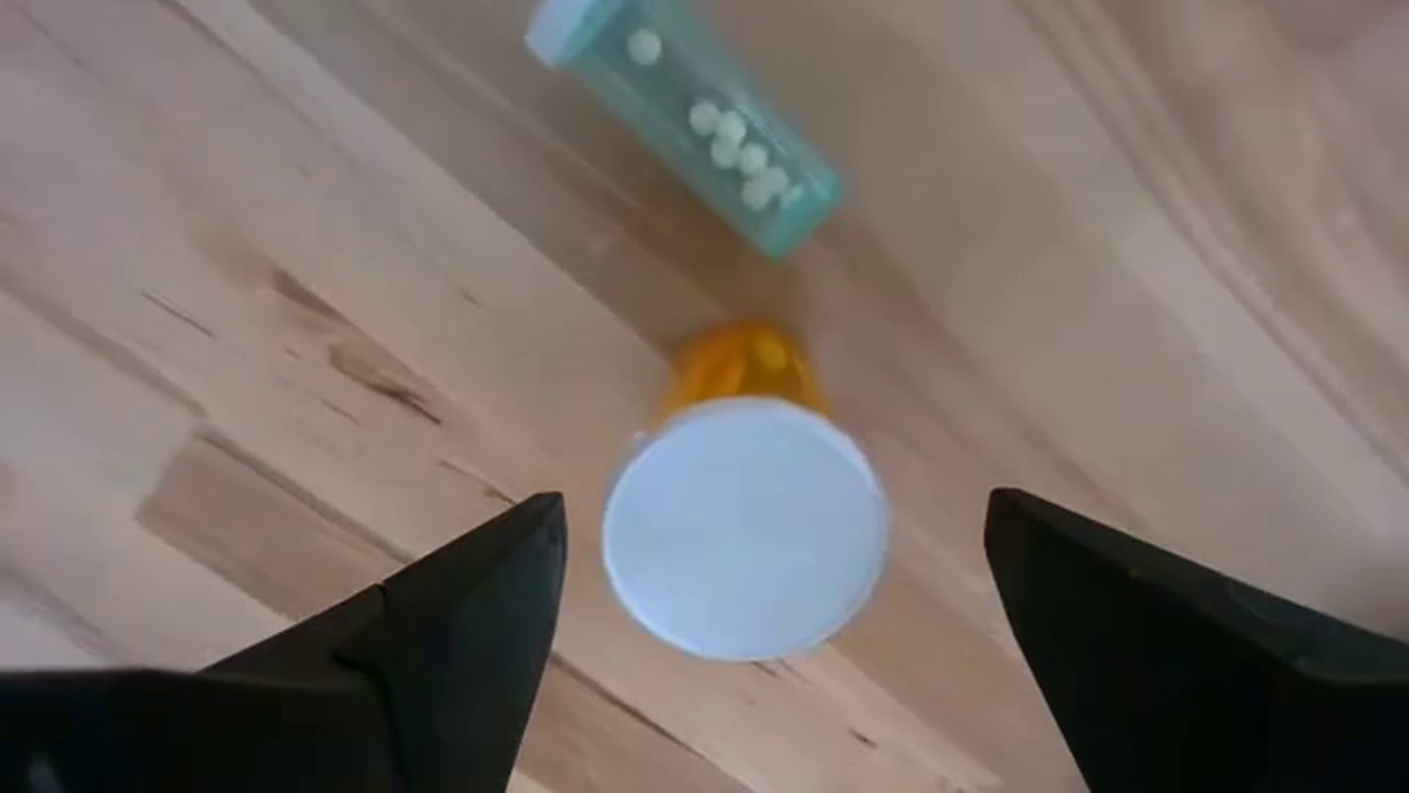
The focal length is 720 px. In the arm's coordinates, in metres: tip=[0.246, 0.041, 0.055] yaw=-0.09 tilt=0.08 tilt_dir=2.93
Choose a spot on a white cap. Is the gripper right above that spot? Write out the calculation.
White cap: pixel (745, 520)
Going straight down, the gripper lands at: (790, 518)
Error right in the picture ≈ -0.007 m
Error up in the picture ≈ -0.001 m
Picture right, in the arm's axes = (cos(yaw), sin(yaw)) = (cos(-0.09), sin(-0.09)) = (0.996, -0.090)
Picture up, in the arm's axes = (-sin(yaw), cos(yaw)) = (0.090, 0.996)
Move = error right × picture right + error up × picture up = -0.007 × (0.996, -0.090) + (-0.001) × (0.090, 0.996) = (-0.007, 0.000) m
Target = tip + move = (0.246, 0.041) + (-0.007, 0.000) = (0.239, 0.041) m
Length of the move = √((-0.007)² + 0.000²) = 0.007 m
Lined up (within 0.02 m)? 0.007 < 0.02, so yes
